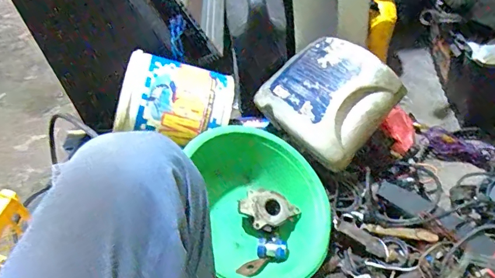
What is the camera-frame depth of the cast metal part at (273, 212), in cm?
74.0
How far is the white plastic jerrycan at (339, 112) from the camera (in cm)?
79.2
